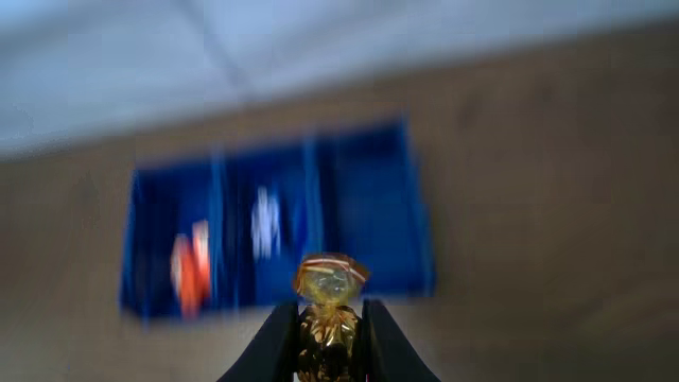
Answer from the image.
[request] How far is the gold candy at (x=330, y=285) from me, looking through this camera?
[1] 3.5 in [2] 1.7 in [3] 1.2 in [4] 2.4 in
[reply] [1]
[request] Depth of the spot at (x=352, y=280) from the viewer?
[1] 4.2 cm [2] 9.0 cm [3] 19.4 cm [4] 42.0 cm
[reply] [2]
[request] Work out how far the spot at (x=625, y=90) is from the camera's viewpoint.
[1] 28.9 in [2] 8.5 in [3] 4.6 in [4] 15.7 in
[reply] [4]
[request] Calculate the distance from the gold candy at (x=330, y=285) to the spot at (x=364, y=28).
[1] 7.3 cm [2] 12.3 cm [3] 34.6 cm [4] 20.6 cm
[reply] [3]
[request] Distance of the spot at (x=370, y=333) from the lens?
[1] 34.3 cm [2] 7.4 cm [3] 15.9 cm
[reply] [2]
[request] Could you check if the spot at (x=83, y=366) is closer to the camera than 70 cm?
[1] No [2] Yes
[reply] [2]
